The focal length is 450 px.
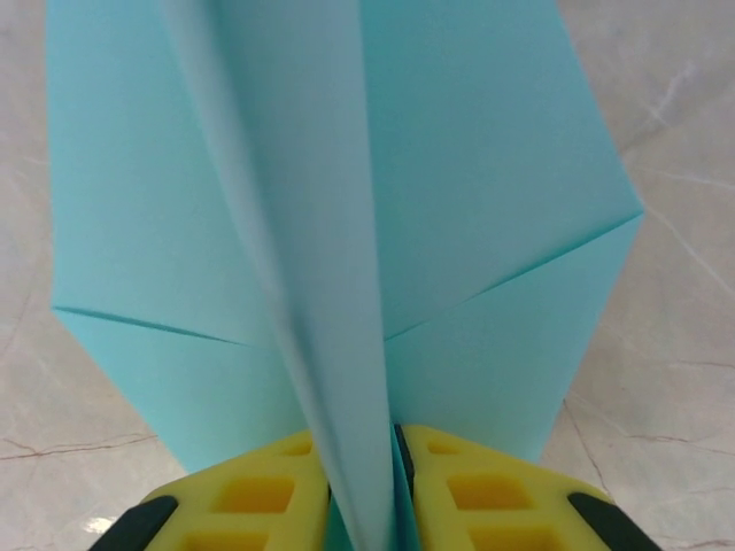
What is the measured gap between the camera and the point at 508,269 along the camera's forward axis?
79mm

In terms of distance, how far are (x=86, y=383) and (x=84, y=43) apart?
0.215 ft

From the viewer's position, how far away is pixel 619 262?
0.079 meters

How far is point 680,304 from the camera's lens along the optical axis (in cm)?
8.1

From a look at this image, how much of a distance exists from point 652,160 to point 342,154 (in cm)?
5.2

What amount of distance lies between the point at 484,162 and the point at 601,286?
31 mm

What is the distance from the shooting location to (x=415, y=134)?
74 mm

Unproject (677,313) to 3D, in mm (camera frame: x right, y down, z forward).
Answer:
(57, 7, 82)

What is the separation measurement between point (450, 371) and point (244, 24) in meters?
0.070

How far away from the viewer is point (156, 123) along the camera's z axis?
0.077 m

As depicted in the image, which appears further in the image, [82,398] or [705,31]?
[82,398]

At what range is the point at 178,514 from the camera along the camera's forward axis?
5.9 cm

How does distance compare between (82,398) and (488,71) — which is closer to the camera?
(488,71)

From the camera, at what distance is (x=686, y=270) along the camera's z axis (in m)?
0.079

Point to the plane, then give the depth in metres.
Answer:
(459, 172), 0.076 metres

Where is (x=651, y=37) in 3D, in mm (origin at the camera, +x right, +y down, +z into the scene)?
(45, -37, 69)

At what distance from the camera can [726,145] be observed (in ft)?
0.240
